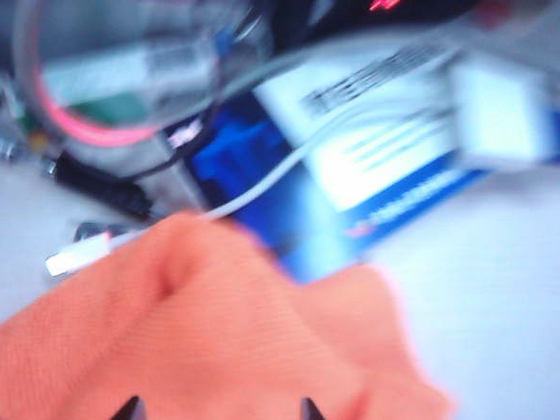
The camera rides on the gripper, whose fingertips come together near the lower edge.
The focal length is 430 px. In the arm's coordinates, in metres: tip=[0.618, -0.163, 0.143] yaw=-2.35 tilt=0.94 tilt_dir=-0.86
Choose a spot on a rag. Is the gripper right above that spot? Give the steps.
Rag: at (209, 353)
Where the gripper would land: (214, 411)
Error right in the image ~ -0.003 m
Error up in the image ~ 0.016 m
Image right, in the arm's axes = (cos(yaw), sin(yaw)) = (cos(-2.35), sin(-2.35)) = (-0.703, -0.711)
Image up, in the arm's axes = (-sin(yaw), cos(yaw)) = (0.711, -0.703)
Move = error right * image right + error up * image up = -0.003 * (-0.703, -0.711) + 0.016 * (0.711, -0.703) = (0.013, -0.009) m
New position = tip + move = (0.618, -0.163) + (0.013, -0.009) = (0.631, -0.172) m
Length of the move = sqrt(0.013**2 + (-0.009)**2) = 0.016 m
Lined up (within 0.02 m)? 0.016 < 0.02, so yes
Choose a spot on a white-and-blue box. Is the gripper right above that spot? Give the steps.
White-and-blue box: at (379, 162)
Where the gripper would land: (214, 411)
Error right in the image ~ 0.069 m
Error up in the image ~ 0.107 m
Image right, in the arm's axes = (cos(yaw), sin(yaw)) = (cos(-2.35), sin(-2.35)) = (-0.703, -0.711)
Image up, in the arm's axes = (-sin(yaw), cos(yaw)) = (0.711, -0.703)
Move = error right * image right + error up * image up = 0.069 * (-0.703, -0.711) + 0.107 * (0.711, -0.703) = (0.028, -0.124) m
New position = tip + move = (0.618, -0.163) + (0.028, -0.124) = (0.646, -0.287) m
Length of the move = sqrt(0.028**2 + (-0.124)**2) = 0.127 m
Lined up (within 0.02 m)? 0.127 >= 0.02, so no
